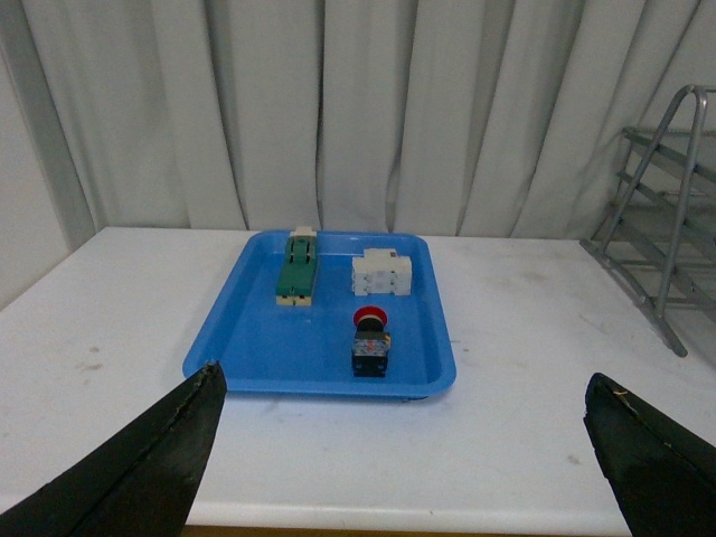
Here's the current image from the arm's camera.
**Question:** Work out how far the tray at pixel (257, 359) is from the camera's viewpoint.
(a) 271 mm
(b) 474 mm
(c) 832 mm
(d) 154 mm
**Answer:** b

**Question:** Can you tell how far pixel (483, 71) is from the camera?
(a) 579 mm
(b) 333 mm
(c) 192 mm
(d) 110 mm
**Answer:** a

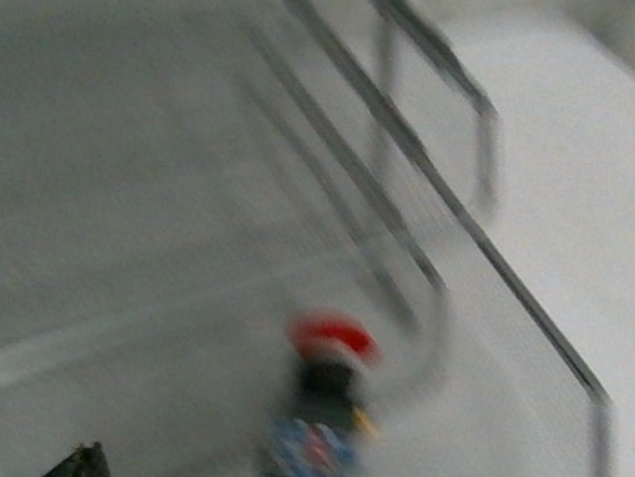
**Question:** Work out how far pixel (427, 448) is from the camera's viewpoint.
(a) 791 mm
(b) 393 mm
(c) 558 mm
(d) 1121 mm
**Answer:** b

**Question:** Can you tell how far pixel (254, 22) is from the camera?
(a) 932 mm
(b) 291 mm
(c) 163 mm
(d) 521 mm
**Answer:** d

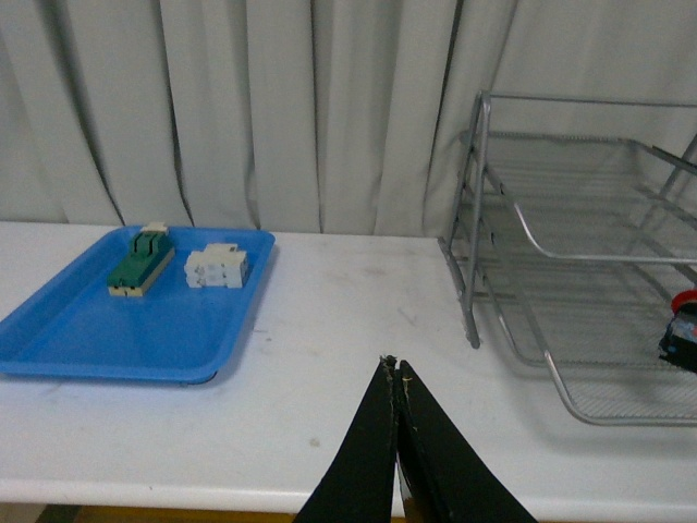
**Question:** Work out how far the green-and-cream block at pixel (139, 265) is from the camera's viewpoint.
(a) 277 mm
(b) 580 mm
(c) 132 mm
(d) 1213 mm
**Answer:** b

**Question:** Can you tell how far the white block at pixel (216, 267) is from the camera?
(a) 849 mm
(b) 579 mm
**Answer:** b

